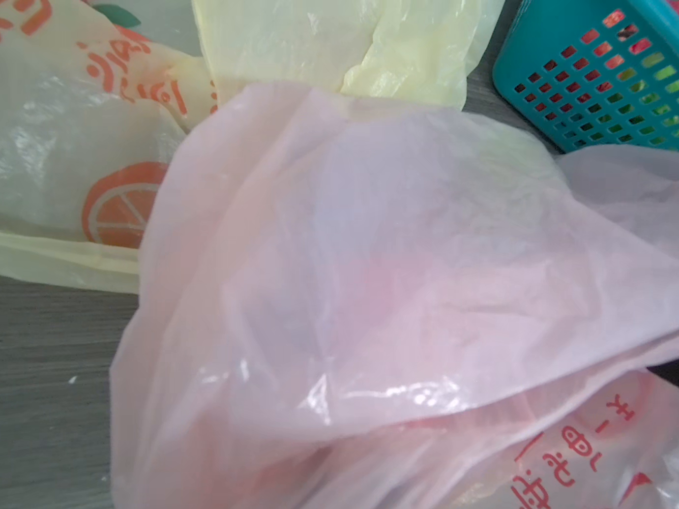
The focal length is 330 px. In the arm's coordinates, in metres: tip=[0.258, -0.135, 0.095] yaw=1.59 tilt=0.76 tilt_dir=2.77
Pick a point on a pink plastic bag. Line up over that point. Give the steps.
Pink plastic bag: pixel (389, 273)
Where the gripper would land: (289, 425)
Error right in the image ~ 0.000 m
Error up in the image ~ 0.048 m
Image right, in the arm's axes = (cos(yaw), sin(yaw)) = (cos(1.59), sin(1.59)) = (-0.019, 1.000)
Image up, in the arm's axes = (-sin(yaw), cos(yaw)) = (-1.000, -0.019)
Move = error right * image right + error up * image up = 0.000 * (-0.019, 1.000) + 0.048 * (-1.000, -0.019) = (-0.048, -0.001) m
New position = tip + move = (0.258, -0.135) + (-0.048, -0.001) = (0.210, -0.136) m
Distance to move = sqrt((-0.048)**2 + (-0.001)**2) = 0.048 m
Lined up before moving (within 0.02 m)? 0.048 >= 0.02, so no
